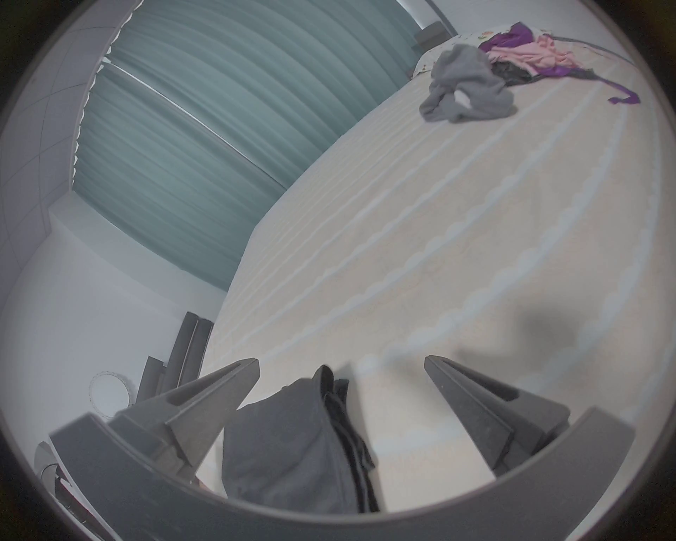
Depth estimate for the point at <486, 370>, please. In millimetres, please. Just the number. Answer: 97
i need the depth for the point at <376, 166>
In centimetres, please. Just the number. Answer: 37.4
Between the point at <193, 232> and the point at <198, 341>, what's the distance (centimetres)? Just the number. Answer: 117.7
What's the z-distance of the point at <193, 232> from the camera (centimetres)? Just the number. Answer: 158.4
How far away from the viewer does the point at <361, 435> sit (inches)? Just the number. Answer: 5.1
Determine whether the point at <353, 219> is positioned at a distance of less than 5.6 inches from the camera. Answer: no
